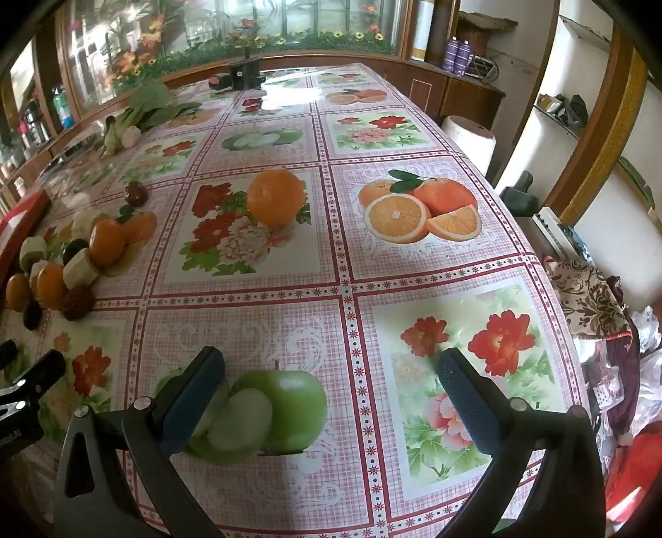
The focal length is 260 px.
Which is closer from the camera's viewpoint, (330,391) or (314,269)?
(330,391)

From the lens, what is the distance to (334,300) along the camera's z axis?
0.422 feet

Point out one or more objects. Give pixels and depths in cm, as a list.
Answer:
- lone orange (277, 197): 13.8 cm

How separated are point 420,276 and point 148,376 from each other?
157mm

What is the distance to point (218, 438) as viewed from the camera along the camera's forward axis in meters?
0.089

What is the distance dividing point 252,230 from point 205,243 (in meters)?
0.033

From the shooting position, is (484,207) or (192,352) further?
(484,207)

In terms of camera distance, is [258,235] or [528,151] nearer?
[258,235]

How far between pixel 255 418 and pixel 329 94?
391 mm

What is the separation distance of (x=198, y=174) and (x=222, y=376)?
179 mm

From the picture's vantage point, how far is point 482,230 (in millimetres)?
148

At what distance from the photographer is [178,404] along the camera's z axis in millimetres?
65

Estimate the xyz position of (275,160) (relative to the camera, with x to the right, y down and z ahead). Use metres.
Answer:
(-0.046, -0.102, 0.204)

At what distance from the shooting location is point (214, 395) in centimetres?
10.0

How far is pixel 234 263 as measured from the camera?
0.142 meters

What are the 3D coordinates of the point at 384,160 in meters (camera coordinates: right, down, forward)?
(0.047, -0.097, 0.195)

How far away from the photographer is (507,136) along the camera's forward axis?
95.8 cm

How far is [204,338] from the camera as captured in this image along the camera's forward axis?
117mm
